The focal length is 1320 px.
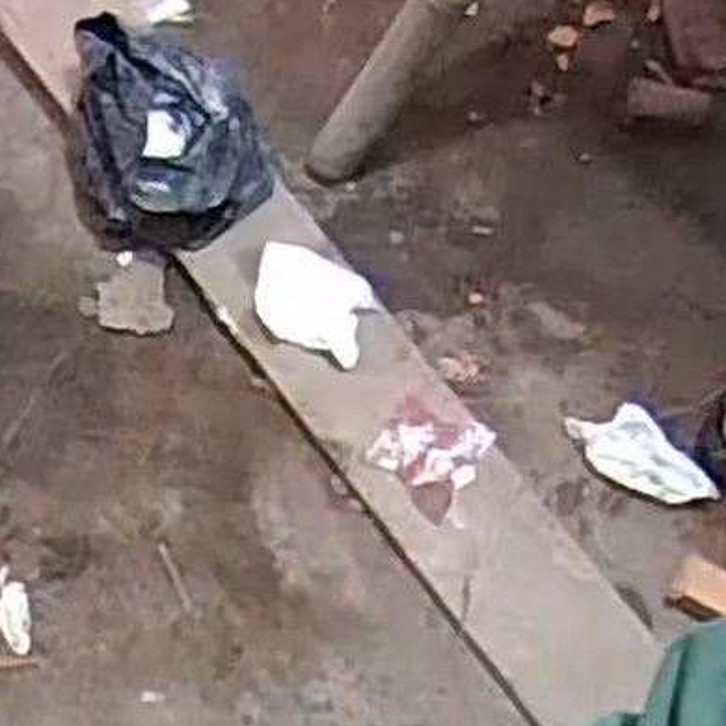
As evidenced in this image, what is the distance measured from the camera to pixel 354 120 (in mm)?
1441

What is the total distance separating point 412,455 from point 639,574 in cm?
25.8

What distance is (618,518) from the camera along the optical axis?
1414mm

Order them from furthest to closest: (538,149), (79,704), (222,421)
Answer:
(538,149) → (222,421) → (79,704)

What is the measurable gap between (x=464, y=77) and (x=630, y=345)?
40.4 centimetres

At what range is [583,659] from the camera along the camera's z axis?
4.425 ft

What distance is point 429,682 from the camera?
1.314 m

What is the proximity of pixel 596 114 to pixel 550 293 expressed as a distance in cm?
25.5

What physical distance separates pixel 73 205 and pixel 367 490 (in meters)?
0.469

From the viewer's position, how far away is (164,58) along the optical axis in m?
1.473

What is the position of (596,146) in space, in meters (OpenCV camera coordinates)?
(0.276, -0.259, 1.621)

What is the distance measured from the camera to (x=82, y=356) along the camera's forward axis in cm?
143.9

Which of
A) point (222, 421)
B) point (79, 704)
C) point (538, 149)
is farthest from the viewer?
point (538, 149)

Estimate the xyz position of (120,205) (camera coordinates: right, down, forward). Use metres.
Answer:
(-0.260, -0.169, 1.399)

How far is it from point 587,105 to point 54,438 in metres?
0.765

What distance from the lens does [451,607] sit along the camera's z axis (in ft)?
4.446

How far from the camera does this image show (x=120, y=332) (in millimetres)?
1452

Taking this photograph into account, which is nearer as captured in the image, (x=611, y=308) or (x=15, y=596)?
(x=15, y=596)

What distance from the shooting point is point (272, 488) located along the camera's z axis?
1387mm

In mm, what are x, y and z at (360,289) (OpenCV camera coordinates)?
(-4, -81, 1469)

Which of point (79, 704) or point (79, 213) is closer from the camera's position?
point (79, 704)

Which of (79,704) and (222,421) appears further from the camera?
(222,421)

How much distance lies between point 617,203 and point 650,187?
0.161 ft
